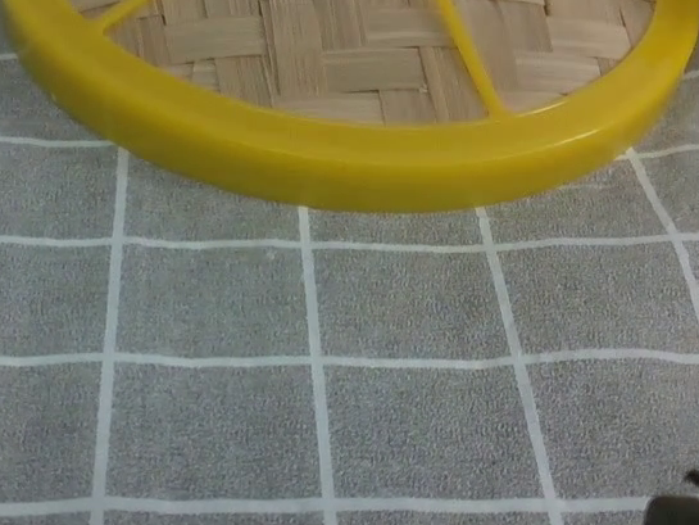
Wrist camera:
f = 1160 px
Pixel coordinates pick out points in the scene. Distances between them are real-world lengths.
* **the spot at pixel (254,209) ↔ the spot at pixel (698,22) distance:** 15.8 cm
* **more distant: the spot at pixel (146,25) or the spot at pixel (698,22):** the spot at pixel (698,22)
* **the spot at pixel (462,494) distance to camera:** 24.3 cm
* **farther item, the spot at pixel (589,112) vs the spot at pixel (662,379):** the spot at pixel (589,112)
* **the spot at pixel (647,78) camera depth:** 33.5 cm
* **distance from camera to the spot at pixel (254,209):** 29.7 cm
